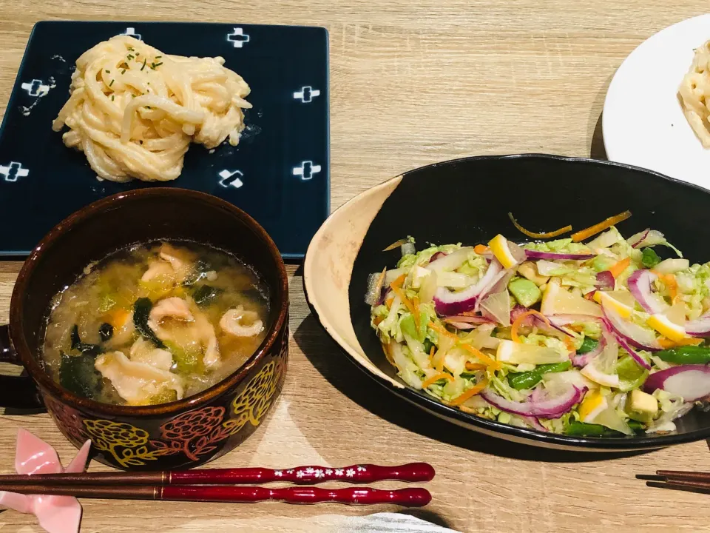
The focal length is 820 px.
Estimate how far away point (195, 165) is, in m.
0.52
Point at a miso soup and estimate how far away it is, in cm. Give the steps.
Location: (155, 323)
Endpoints: (42, 354), (266, 295)
Size in the image = sqrt((266 - 42)^2 + (354 - 295)^2) = 232 px
Real size: about 11.1 cm
Depth = focal length * real size / size in the image = 820 * 11.1 / 232 = 39.2 cm
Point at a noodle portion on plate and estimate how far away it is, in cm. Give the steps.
Location: (148, 109)
Endpoints: (58, 115), (250, 104)
Size in the image = sqrt((250 - 58)^2 + (115 - 104)^2) = 192 px
Real size: about 12.2 cm
Depth = focal length * real size / size in the image = 820 * 12.2 / 192 = 52.1 cm
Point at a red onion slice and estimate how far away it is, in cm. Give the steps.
Location: (539, 405)
Endpoints: (484, 399), (580, 400)
Size in the image = sqrt((580 - 484)^2 + (400 - 399)^2) = 96 px
Real size: about 4.8 cm
Depth = focal length * real size / size in the image = 820 * 4.8 / 96 = 41.0 cm
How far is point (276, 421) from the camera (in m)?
0.42
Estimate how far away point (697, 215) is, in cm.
46.1
